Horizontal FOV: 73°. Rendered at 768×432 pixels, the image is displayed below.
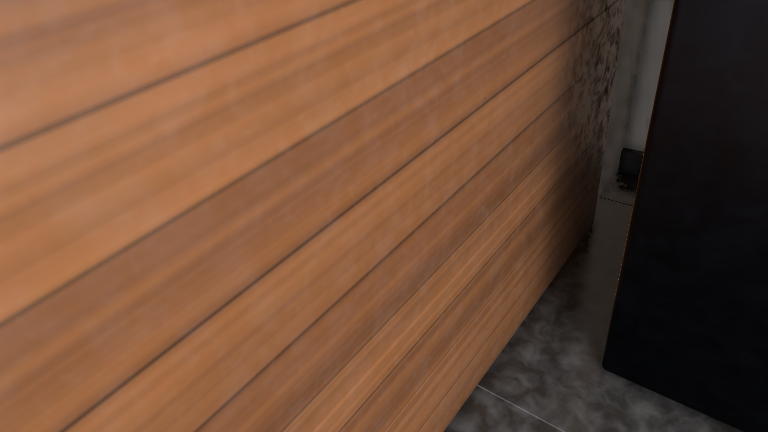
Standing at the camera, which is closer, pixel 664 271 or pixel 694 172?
pixel 694 172

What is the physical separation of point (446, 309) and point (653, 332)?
1.535ft

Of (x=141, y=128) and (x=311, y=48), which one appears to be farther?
(x=311, y=48)

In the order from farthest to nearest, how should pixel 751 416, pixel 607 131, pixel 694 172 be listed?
pixel 607 131 → pixel 751 416 → pixel 694 172

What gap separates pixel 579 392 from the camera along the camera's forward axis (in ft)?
3.986

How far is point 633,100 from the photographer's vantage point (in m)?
1.790

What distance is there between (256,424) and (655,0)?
164.6 centimetres

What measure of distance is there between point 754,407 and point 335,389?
86.7 cm

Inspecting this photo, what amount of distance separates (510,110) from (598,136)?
24.49 inches

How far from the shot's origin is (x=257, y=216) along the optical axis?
54.7cm

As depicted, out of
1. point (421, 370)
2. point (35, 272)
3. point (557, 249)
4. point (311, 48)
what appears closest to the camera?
point (35, 272)

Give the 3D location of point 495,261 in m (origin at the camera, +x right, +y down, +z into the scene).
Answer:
(0.240, 0.098, 1.119)

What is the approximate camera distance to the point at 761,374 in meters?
0.993

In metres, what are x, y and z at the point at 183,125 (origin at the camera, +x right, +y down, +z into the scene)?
(-0.173, -0.078, 0.449)

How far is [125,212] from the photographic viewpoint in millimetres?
431

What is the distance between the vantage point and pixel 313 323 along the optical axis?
0.677 metres

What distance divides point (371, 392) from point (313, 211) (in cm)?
38.7

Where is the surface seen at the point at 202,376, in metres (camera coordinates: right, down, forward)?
(-0.192, 0.170, 0.552)

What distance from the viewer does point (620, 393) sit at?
3.939 ft

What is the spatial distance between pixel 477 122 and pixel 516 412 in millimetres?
702

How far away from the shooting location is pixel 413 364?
94.9cm

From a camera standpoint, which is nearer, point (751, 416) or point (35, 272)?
point (35, 272)

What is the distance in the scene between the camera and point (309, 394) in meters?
0.717
